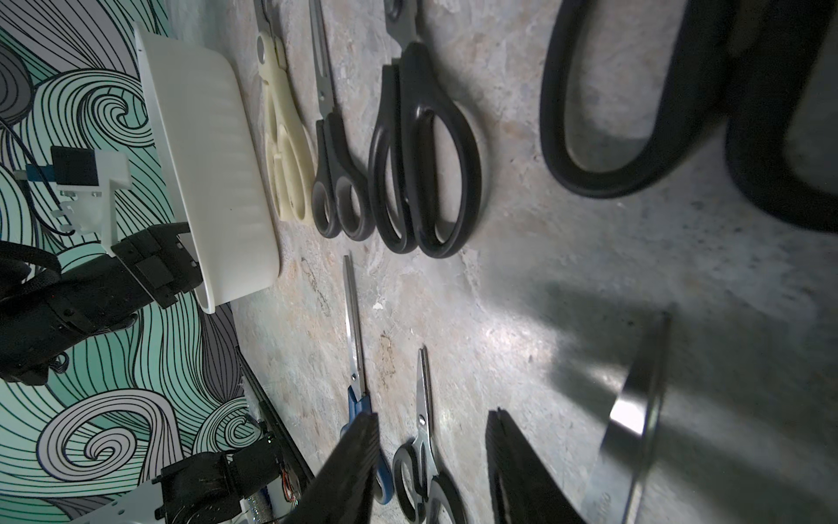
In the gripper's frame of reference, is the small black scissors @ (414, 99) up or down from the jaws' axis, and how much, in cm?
8.8 cm up.

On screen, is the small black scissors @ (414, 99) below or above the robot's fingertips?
Above.

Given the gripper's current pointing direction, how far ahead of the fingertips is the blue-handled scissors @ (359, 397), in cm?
About 8.4 cm.

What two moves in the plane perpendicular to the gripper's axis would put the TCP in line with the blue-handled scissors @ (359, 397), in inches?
1.9 in to the left / 3.5 in down.

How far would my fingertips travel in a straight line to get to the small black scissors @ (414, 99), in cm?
About 10.4 cm.

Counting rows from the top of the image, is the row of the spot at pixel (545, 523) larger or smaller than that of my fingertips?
Larger.

